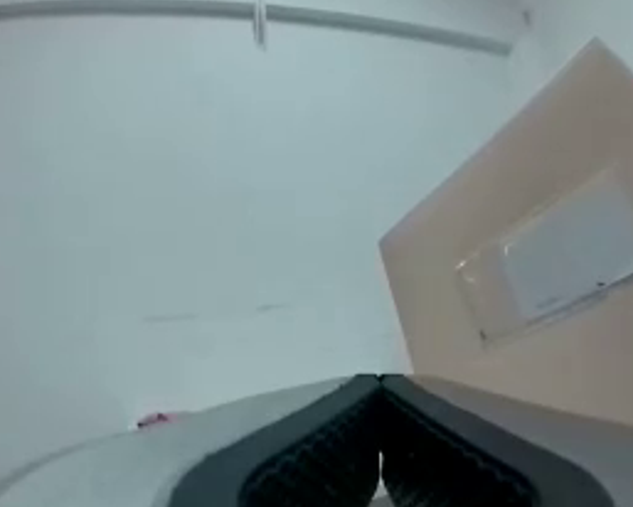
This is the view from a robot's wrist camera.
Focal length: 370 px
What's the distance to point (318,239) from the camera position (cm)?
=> 124.4 cm
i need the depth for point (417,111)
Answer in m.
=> 1.397 m
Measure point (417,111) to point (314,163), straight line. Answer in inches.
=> 20.1 in
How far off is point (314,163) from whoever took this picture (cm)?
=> 127.4 cm
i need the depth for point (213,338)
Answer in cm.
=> 113.6 cm
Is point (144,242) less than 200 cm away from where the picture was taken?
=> yes
